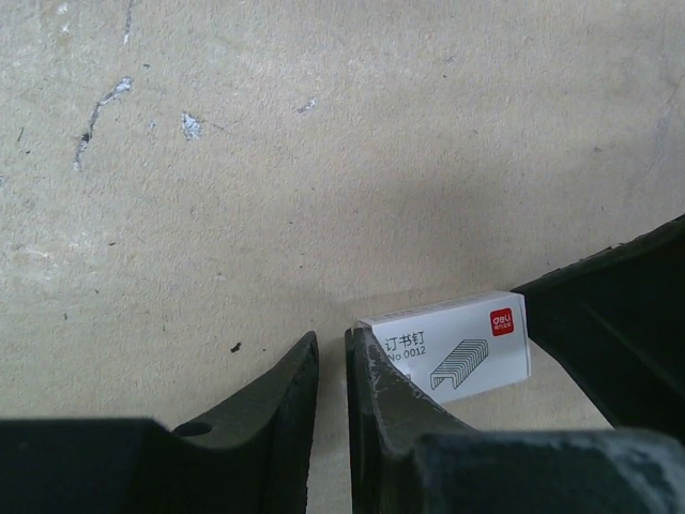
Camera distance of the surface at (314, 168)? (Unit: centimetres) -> ~15.0 centimetres
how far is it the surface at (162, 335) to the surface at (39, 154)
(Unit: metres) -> ~0.061 metres
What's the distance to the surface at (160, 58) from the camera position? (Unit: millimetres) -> ~138 millimetres
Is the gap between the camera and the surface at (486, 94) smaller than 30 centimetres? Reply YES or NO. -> YES
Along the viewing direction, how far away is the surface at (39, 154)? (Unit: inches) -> ~5.1 inches
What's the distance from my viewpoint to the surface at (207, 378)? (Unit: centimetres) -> ~14.4 centimetres
